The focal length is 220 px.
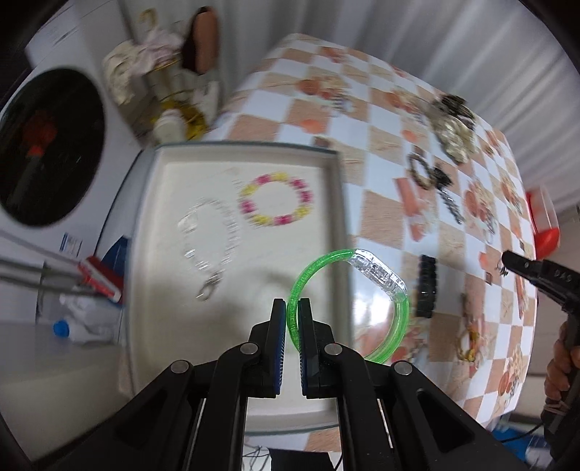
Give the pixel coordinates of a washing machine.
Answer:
[47, 145]

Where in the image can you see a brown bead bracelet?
(417,170)

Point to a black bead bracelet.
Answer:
(426,286)

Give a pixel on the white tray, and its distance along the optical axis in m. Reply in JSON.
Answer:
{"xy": [337, 225], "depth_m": 0.229}

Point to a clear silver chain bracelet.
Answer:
(210, 239)

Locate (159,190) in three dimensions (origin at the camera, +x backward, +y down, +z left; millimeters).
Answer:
(-225, -68, 157)

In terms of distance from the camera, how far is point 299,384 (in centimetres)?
20.0

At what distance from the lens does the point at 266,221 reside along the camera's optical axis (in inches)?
9.16

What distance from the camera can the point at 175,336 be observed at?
0.192 meters

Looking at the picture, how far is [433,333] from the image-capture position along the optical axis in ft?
0.771

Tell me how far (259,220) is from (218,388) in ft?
0.626

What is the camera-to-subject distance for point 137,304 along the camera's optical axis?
0.609 ft

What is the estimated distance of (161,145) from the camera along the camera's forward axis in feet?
0.675

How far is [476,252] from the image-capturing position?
27.8 cm

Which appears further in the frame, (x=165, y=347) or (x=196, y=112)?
(x=196, y=112)

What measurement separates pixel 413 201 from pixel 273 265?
0.703 ft

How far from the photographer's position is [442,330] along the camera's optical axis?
0.238m

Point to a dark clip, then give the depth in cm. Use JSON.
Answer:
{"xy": [440, 178], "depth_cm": 29.0}

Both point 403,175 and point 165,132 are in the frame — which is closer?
point 403,175

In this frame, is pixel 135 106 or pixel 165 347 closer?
pixel 165 347

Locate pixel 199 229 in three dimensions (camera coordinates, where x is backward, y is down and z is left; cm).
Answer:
(-22.1, -1.9, 9.7)

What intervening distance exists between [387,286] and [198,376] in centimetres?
12.3

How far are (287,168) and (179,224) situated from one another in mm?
139
